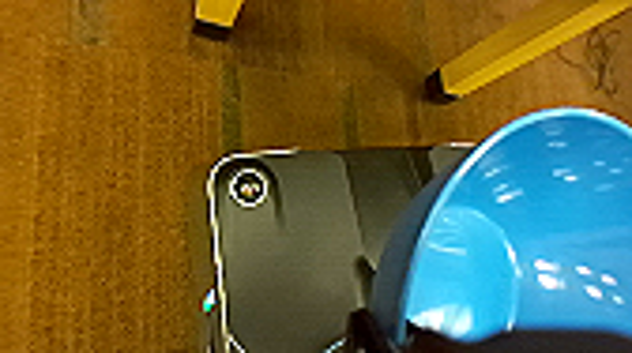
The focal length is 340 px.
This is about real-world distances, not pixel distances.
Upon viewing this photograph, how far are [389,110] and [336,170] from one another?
559 mm

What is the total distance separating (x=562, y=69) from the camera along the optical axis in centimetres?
138.2

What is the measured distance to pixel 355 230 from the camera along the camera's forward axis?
0.55m

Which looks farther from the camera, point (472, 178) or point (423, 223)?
point (472, 178)

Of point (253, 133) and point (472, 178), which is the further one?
point (253, 133)

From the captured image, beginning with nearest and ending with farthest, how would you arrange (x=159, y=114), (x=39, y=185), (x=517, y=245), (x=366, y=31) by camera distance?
(x=517, y=245) → (x=39, y=185) → (x=159, y=114) → (x=366, y=31)

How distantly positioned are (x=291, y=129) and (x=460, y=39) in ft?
2.50

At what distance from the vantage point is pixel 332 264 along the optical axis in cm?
52.0

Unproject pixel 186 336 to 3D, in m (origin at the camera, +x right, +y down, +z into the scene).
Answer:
(-0.277, 0.341, 0.728)

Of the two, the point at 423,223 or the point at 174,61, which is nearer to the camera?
the point at 423,223

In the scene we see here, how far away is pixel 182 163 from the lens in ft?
2.49

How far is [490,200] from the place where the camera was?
18.4cm

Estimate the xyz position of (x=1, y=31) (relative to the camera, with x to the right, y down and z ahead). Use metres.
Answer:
(-0.616, -0.285, 0.668)

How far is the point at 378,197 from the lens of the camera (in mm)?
627

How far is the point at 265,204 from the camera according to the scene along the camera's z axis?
507 mm

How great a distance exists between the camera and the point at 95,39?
732 millimetres

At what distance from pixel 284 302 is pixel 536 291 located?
1.161ft

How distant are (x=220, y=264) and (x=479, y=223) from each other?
0.37m

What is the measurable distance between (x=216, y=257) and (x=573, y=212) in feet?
1.35

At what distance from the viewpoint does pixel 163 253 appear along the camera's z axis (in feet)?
2.35

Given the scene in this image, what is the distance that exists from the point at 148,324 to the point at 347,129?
27.01 inches

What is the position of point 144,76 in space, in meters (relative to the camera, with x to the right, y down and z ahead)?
(-0.379, -0.222, 0.756)

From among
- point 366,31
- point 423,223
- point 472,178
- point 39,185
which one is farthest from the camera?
point 366,31
